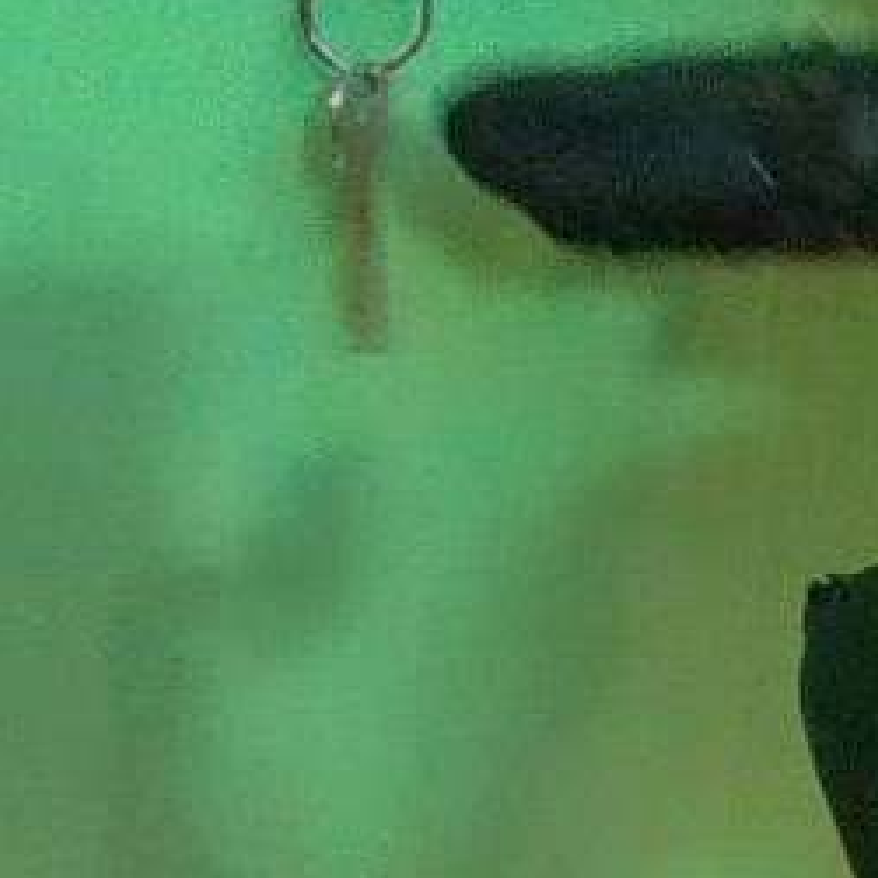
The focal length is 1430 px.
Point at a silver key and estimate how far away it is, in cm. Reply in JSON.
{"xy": [365, 89], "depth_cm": 26.3}
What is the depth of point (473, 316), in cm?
28.9
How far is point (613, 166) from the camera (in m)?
0.218
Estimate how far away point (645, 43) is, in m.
0.264
